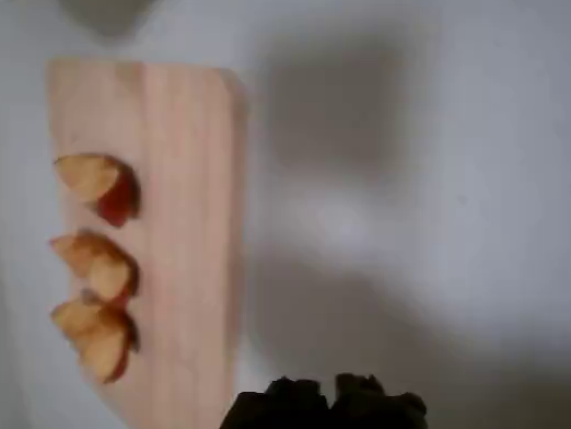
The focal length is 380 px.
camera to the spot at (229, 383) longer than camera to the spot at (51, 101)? nope
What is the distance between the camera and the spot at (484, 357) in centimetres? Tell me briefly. The depth of the spot at (484, 357) is 11.5 cm.
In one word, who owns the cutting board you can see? Unknown
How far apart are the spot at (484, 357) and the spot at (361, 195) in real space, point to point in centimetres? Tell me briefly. The distance separating the spot at (484, 357) and the spot at (361, 195) is roughly 5.8 cm.
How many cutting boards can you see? I can see one cutting board.
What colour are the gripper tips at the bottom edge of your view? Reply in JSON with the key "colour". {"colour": "black"}
